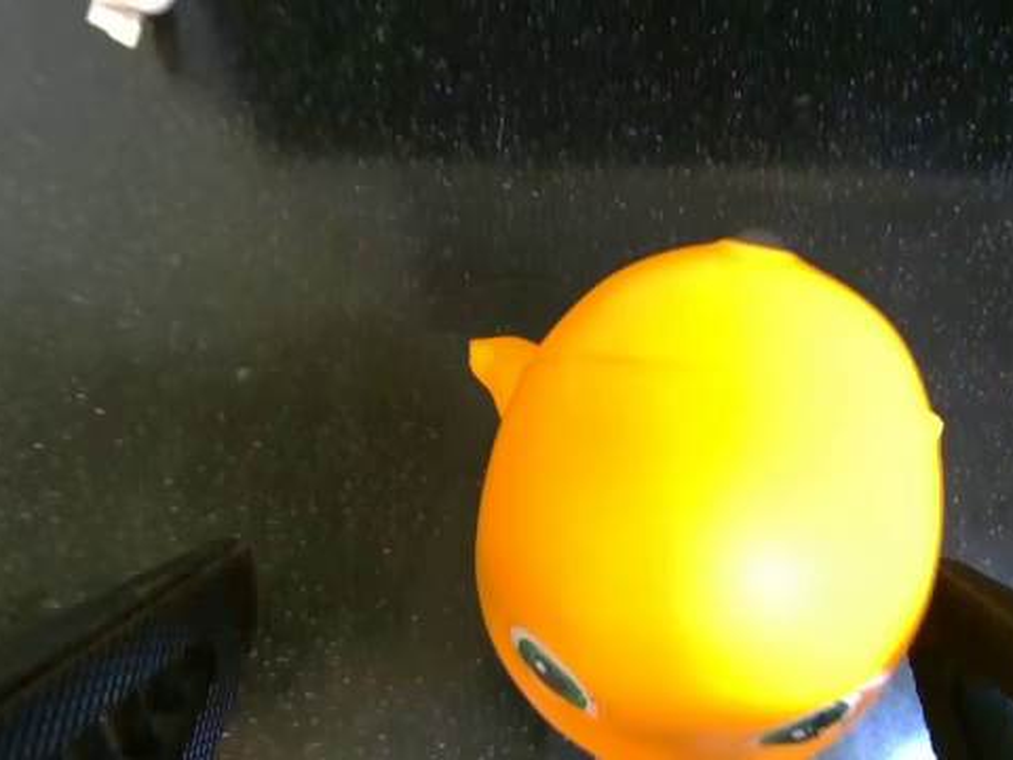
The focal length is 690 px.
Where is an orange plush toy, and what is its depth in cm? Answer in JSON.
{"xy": [710, 530], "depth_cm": 7.0}
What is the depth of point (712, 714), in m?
0.073
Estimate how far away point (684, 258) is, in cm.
8.9
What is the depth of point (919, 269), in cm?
21.1
